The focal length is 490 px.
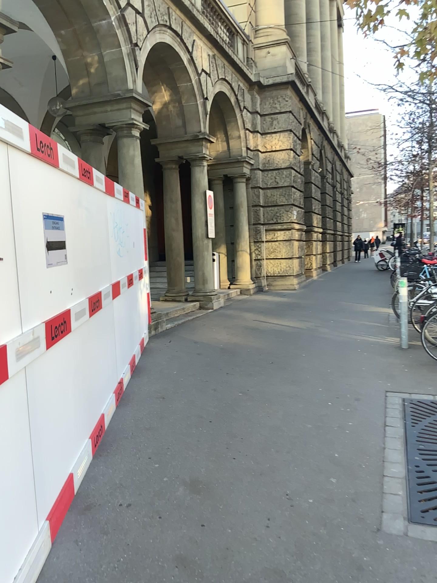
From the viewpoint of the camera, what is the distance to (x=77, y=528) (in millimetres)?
2607

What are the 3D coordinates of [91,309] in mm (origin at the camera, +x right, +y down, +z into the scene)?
(-955, 186, 3666)

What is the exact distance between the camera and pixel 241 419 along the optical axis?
13.4 ft

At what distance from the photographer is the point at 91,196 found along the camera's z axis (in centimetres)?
380

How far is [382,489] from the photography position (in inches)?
116

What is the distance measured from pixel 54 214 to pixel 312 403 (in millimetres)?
2836

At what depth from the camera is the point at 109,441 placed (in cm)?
369

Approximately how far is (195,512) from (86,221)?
212 cm

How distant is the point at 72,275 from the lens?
311cm

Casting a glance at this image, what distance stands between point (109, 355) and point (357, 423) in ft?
7.29

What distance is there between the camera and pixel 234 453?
346cm

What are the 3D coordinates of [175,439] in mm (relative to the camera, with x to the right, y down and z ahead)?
(-324, 1182, 3719)

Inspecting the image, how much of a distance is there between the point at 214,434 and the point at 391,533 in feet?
5.20

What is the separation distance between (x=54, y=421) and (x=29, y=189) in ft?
4.08

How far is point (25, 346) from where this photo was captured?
2.23 metres

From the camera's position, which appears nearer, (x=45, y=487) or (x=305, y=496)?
(x=45, y=487)

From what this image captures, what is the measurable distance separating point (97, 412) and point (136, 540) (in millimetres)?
1452

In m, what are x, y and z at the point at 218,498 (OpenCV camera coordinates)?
(0.01, 1.26, 2.87)

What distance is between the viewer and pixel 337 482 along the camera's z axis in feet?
9.92
